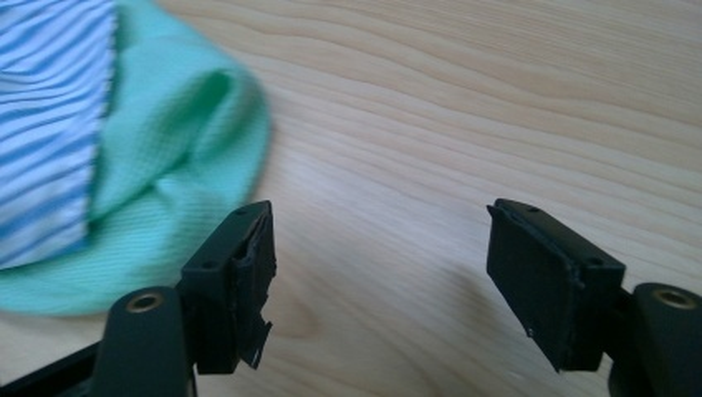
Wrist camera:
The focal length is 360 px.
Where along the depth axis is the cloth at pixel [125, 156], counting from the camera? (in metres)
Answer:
Approximately 0.133 metres.
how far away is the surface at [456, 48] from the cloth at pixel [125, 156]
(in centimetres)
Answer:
Approximately 14.5 centimetres.
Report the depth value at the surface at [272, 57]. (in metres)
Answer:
Approximately 0.170 metres.
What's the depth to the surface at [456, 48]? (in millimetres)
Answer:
Approximately 162 millimetres.
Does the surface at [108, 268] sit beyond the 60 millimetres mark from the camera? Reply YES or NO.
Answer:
YES.
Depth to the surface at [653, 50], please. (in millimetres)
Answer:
Approximately 151 millimetres.
